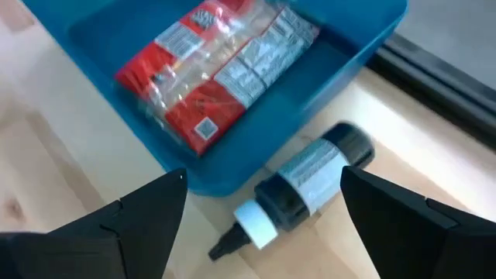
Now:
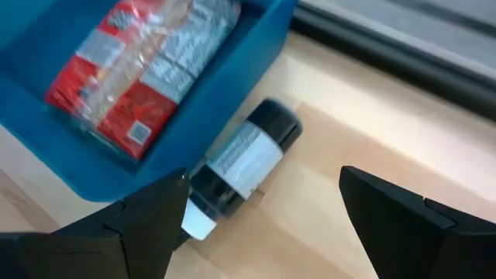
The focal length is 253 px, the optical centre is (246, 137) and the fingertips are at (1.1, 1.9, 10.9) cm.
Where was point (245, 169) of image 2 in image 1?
[319, 185]
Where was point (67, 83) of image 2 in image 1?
[141, 66]
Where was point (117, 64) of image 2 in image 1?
[194, 59]
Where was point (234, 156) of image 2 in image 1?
[311, 170]
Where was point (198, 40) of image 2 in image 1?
[276, 53]
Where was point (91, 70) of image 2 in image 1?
[167, 59]
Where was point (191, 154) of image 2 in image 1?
[252, 161]
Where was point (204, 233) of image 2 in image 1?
[264, 242]
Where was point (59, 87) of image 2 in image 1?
[132, 69]
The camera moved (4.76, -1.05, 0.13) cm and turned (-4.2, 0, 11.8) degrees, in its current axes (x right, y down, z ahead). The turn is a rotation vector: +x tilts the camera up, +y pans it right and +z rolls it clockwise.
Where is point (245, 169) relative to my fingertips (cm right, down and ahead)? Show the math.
In image 1: (319, 185)
Lens distortion: small
Without the rotation = (319, 185) rotated by (4.2, 0, -11.8) degrees = (325, 150)
Disparity in x = 325 - 245 = 80 px
Pixels from centre = 325 - 246 = 79 px
Depth = (focal length * move right - pixels from centre * move ahead) / disparity = (253 * 4.76 - 79 * 0.13) / 80 = (1204.28 - 10.27) / 80 = 1194.01 / 80 = 14.9 cm
Right of the camera = (x - centre x) * depth / focal length = (245 - 246) * 14.9 / 253 = -0.1 cm
Down from the camera = (y - centre y) * depth / focal length = (169 - 137) * 14.9 / 253 = 1.9 cm
From the fingertips = (right, down, depth) - fingertips = (-0.1, 1.9, 14.9) - (1.1, 1.9, 10.9) = (-1.2, 0.0, 4.0) cm
If I closed now, would that point be between the fingertips? no
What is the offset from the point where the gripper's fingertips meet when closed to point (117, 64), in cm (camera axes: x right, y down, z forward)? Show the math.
In image 1: (194, 59)
Lens distortion: small
Without the rotation = (194, 59) rotated by (4.2, 0, -11.8) degrees = (176, 51)
Disparity in x = 176 - 117 = 59 px
Pixels from centre = 176 - 246 = -70 px
Depth = (focal length * move right - pixels from centre * move ahead) / disparity = (253 * 4.76 - (-70) * 0.13) / 59 = (1204.28 - (-9.1)) / 59 = 1213.38 / 59 = 20.6 cm
Right of the camera ~ -10.7 cm
Down from the camera ~ -6.0 cm
From the fingertips = (right, down, depth) - fingertips = (-10.7, -6.0, 20.6) - (1.1, 1.9, 10.9) = (-11.8, -7.9, 9.7) cm
If I closed now, would that point be between the fingertips? no
